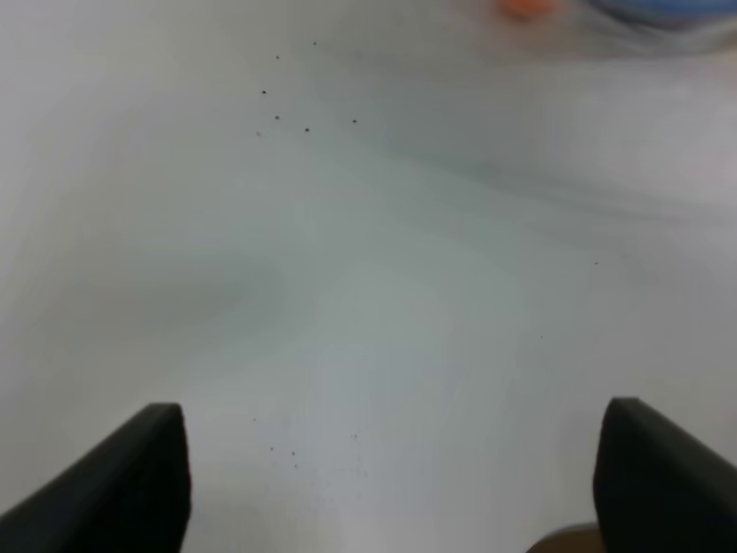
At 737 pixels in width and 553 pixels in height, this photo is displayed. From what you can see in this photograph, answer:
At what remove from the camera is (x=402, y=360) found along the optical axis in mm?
393

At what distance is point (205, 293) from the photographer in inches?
16.69

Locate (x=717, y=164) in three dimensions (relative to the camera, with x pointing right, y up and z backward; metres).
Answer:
(0.241, 0.075, -0.486)

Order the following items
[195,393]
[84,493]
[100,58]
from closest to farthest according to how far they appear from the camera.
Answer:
[84,493]
[195,393]
[100,58]

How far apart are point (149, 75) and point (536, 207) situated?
0.300m

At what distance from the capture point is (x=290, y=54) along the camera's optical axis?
1.772 feet

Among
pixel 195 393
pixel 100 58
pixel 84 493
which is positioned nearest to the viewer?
pixel 84 493

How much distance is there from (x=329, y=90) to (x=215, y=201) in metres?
0.126

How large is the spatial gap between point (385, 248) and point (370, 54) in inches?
7.06

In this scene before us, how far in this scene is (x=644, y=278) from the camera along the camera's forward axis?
427 millimetres

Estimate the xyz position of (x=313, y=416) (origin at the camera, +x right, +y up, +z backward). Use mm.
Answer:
(-28, -76, -372)

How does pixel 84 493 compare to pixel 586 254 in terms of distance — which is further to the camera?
pixel 586 254

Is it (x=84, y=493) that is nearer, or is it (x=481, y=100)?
(x=84, y=493)

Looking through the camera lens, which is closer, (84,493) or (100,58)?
(84,493)

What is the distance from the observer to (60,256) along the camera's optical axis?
1.450ft

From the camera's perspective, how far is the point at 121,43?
54.5 cm

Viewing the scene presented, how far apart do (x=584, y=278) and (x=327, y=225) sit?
0.164m

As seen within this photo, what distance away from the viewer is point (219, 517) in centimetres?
34.0

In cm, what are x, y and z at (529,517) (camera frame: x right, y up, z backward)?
(7.7, -11.7, -33.7)

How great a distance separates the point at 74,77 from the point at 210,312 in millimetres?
237

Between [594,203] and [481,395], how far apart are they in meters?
0.168

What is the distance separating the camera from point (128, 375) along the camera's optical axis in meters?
0.389

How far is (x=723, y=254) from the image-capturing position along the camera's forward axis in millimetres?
438
